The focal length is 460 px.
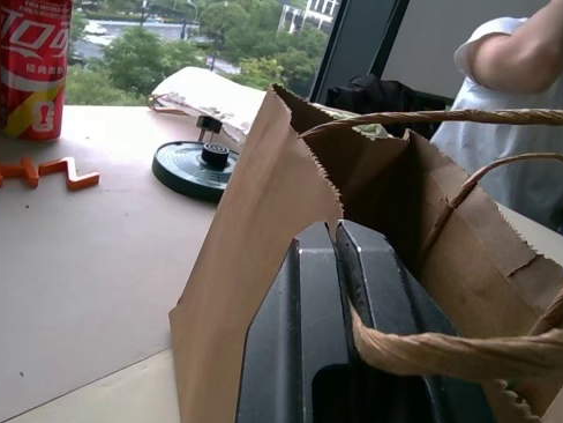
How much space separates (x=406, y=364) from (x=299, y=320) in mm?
15

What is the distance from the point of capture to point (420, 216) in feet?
0.73

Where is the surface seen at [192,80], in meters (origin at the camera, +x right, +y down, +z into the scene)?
(-0.118, -0.173, 0.608)

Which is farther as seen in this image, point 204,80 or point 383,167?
point 204,80

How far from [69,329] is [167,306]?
0.06 metres

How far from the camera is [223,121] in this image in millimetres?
541

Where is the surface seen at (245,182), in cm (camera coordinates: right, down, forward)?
(-1.5, -1.2, 19.1)

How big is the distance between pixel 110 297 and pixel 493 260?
0.21 metres

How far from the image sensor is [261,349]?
0.06 m

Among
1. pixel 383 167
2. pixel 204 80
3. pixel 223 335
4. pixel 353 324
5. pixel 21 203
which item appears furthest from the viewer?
pixel 204 80

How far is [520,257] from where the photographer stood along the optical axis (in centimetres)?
17.4

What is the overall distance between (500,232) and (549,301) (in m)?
0.04

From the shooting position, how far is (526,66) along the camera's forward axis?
2.542ft

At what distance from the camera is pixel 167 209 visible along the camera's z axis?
385 mm

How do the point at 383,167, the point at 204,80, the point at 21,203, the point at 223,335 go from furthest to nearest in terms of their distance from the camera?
the point at 204,80 > the point at 21,203 > the point at 383,167 > the point at 223,335

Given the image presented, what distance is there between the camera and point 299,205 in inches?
5.60

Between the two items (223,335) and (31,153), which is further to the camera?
(31,153)

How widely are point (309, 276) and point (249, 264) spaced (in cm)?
9.6

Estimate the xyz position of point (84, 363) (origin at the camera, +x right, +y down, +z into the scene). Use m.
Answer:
(-0.096, 0.074, 0.223)

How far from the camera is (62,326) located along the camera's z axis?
0.24 m

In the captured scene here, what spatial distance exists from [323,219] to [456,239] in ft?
0.34

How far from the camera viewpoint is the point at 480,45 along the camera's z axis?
0.84m
